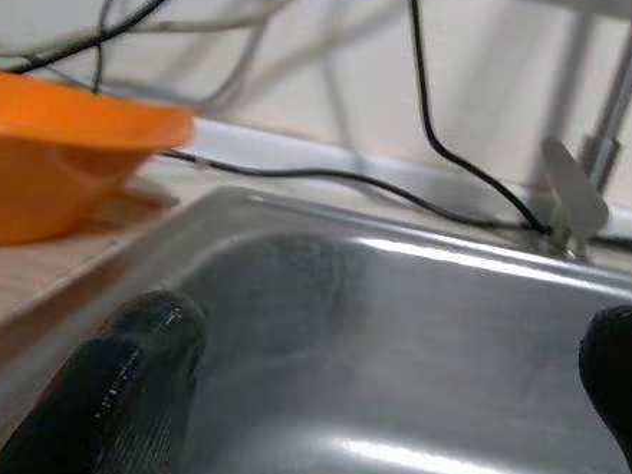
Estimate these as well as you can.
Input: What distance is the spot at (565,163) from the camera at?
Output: Seen from the camera, the spot at (565,163) lies at a depth of 0.37 m.
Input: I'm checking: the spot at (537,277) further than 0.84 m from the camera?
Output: no
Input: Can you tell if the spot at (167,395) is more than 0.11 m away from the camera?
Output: no
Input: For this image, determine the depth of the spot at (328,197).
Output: The spot at (328,197) sits 0.44 m from the camera.
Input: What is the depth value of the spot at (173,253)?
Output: From the lens, the spot at (173,253) is about 0.29 m away.
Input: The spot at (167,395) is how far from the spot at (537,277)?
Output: Between the spot at (537,277) and the spot at (167,395), the distance is 0.34 m.
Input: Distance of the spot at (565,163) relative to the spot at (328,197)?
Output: distance from the spot at (328,197) to the spot at (565,163) is roughly 0.17 m
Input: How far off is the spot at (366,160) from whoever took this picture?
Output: Looking through the camera, the spot at (366,160) is about 0.47 m away.
